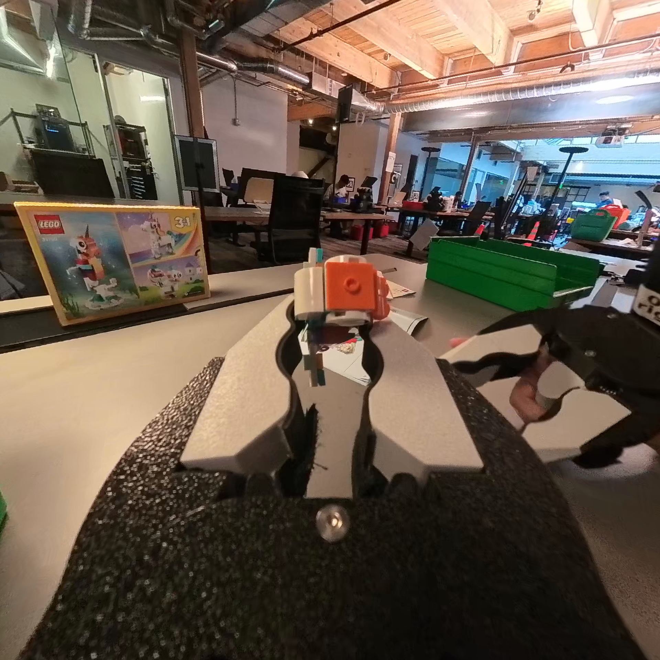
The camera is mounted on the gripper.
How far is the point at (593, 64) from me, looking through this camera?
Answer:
4.056 m
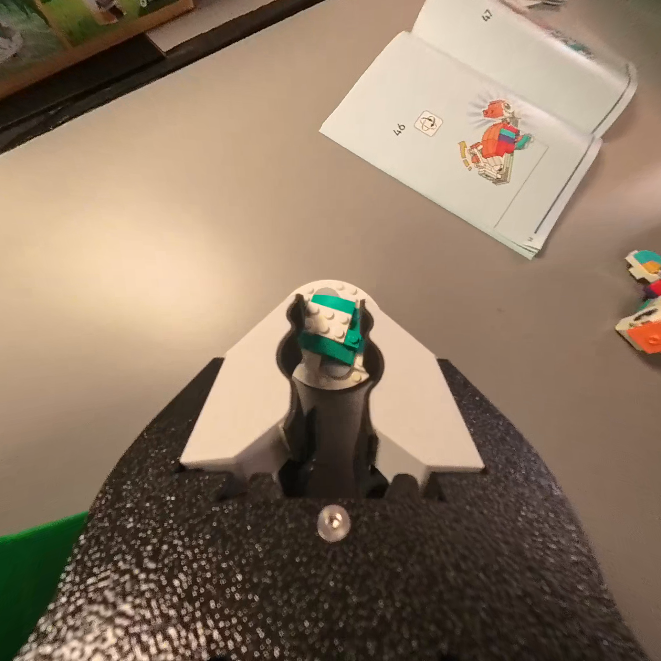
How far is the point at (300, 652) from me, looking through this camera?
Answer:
0.037 m
